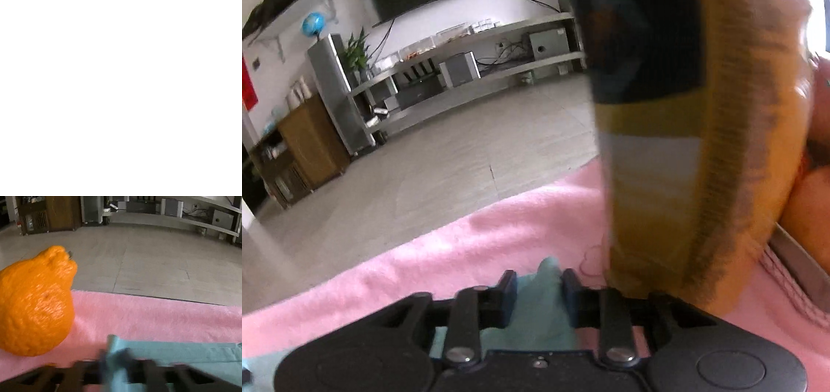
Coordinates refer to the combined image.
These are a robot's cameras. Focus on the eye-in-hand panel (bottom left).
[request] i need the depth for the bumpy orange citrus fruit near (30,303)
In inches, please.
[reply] 4.8 in
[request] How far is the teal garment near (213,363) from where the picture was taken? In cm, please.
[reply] 15.2 cm
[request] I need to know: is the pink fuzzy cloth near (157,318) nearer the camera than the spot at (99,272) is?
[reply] yes
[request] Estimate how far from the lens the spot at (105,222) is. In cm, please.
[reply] 187.2 cm
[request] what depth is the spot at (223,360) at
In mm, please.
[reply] 156 mm
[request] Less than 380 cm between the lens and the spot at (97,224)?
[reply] yes
